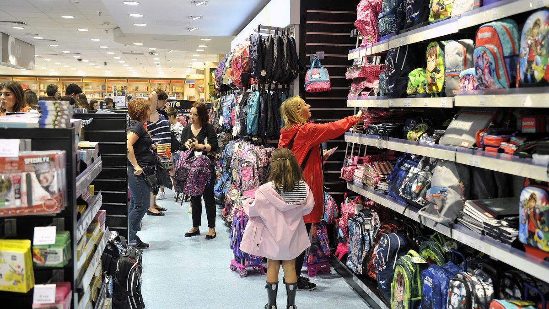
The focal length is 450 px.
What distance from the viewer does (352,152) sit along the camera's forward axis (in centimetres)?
452

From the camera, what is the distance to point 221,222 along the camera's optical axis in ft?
22.4

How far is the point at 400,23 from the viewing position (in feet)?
11.1

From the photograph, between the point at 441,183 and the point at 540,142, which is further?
the point at 441,183

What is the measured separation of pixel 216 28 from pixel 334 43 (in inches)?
195

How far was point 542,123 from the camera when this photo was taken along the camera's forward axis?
235 centimetres

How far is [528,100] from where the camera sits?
2033 mm

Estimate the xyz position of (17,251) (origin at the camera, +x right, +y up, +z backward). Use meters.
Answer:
(-0.99, -0.37, -1.75)

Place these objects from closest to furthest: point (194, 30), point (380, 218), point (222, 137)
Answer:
point (380, 218) → point (222, 137) → point (194, 30)

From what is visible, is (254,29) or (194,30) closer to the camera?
(254,29)

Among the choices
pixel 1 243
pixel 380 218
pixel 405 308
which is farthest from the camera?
pixel 380 218

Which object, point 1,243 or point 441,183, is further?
point 441,183

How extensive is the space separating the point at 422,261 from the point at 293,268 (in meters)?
1.02

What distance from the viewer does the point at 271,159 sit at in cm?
351

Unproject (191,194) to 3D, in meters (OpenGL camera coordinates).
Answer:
(-1.03, -0.50, -5.65)

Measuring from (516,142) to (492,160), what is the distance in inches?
5.6

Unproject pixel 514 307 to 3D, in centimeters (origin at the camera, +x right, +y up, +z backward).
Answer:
(112, -71, -212)

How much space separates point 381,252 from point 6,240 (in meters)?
2.55

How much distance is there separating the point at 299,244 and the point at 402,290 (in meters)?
0.84

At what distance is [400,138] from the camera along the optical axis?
3.54 m

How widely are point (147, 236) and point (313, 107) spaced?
286 centimetres

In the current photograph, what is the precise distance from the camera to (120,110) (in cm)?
637

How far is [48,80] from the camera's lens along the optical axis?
2627 centimetres
